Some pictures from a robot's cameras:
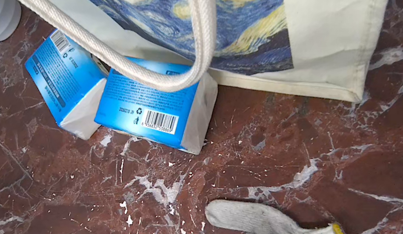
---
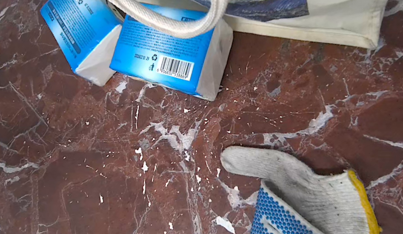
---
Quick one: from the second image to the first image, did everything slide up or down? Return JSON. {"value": "down"}
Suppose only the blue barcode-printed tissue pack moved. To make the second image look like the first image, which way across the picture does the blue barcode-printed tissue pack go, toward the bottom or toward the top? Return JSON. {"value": "toward the bottom"}
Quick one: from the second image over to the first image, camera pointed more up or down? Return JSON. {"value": "up"}
